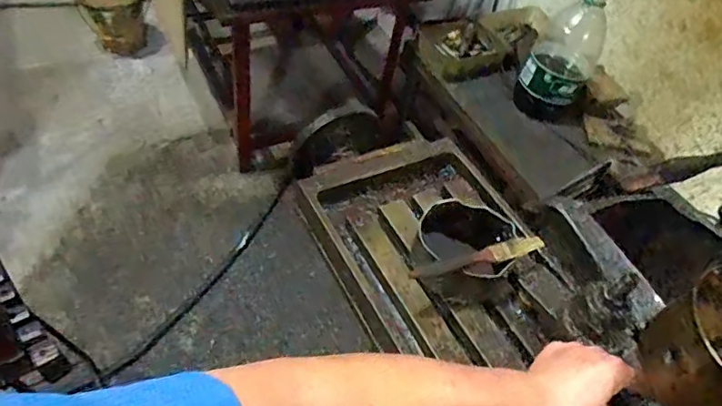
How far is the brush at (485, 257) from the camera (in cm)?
52.9
